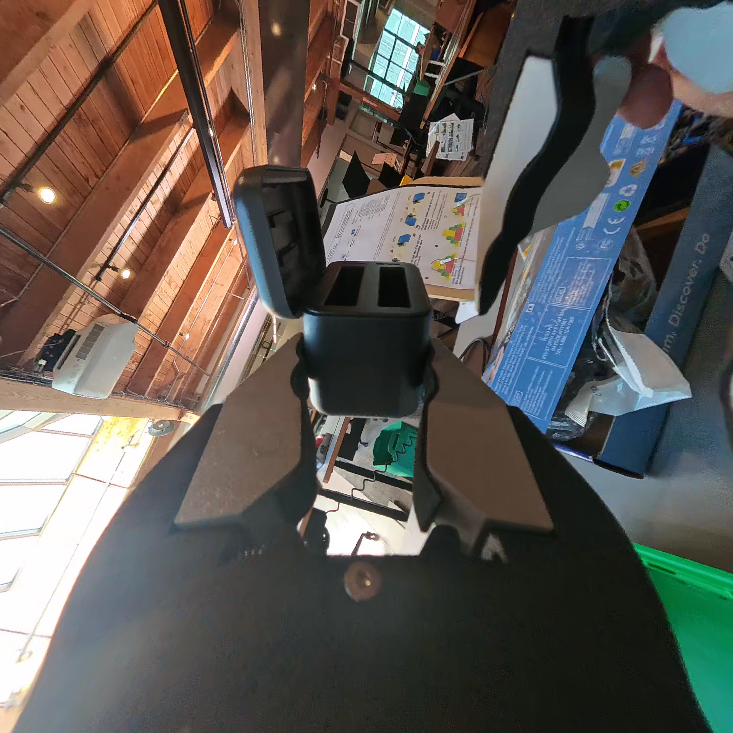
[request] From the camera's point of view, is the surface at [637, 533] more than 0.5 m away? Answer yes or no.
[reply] no
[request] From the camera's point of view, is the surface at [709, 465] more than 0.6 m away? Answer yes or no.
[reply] no
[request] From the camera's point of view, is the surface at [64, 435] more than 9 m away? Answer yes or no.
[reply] no
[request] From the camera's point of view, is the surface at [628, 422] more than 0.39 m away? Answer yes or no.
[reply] no
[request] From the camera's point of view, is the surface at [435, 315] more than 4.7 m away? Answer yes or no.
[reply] no
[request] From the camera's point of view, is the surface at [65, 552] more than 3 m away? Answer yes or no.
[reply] yes
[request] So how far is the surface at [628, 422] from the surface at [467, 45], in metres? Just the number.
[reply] 4.23
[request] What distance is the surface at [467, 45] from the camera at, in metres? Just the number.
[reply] 2.98
